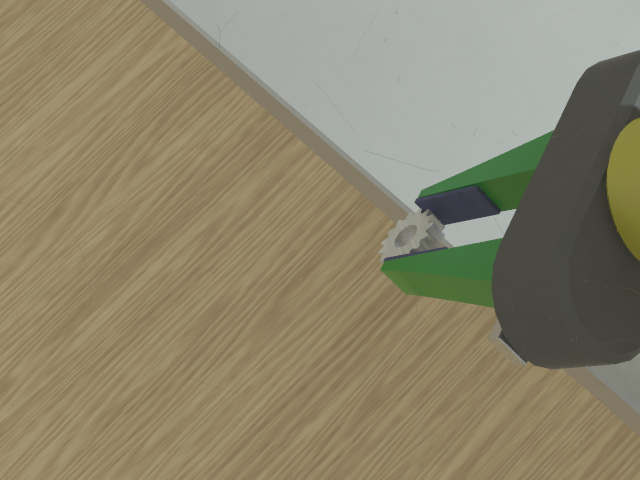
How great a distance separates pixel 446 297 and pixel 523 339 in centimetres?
8.0

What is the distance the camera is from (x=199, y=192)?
1505mm

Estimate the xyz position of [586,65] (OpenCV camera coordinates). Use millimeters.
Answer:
(134, -88, 728)

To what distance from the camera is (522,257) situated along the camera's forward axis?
484 millimetres

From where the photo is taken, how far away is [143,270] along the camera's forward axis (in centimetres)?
147.5

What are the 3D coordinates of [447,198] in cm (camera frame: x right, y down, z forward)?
(5.2, -1.7, 58.8)

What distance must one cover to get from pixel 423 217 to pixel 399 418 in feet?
2.766

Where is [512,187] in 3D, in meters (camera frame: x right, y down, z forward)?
(0.075, -0.020, 0.566)

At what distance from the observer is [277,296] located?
1464mm

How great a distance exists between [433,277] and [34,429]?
93.8 cm

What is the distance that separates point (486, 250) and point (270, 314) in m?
0.931

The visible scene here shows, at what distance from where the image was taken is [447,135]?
716 millimetres

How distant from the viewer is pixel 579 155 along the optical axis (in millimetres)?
499

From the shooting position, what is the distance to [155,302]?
1463 millimetres

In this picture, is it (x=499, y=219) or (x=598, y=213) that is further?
(x=499, y=219)

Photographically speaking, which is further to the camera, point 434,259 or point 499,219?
point 499,219

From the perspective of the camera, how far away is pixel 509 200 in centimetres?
57.4

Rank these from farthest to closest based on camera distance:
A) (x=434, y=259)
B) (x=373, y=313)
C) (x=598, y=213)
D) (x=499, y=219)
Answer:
1. (x=373, y=313)
2. (x=499, y=219)
3. (x=434, y=259)
4. (x=598, y=213)

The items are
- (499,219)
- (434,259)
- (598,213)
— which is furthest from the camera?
(499,219)

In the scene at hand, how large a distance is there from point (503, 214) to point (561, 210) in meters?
0.217

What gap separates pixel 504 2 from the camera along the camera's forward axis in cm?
74.1
